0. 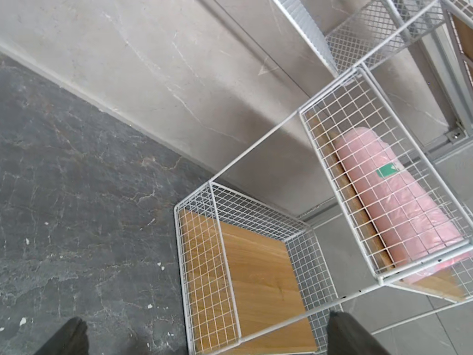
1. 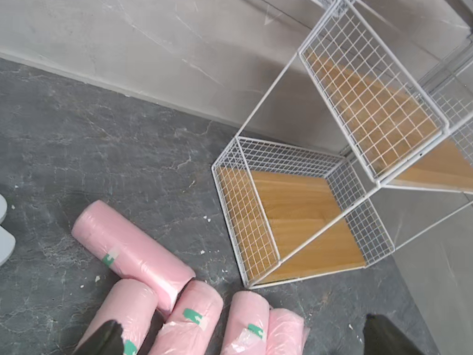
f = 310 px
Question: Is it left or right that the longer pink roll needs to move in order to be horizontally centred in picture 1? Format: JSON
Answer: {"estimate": "right"}

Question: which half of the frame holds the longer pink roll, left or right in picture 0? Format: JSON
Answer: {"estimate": "right"}

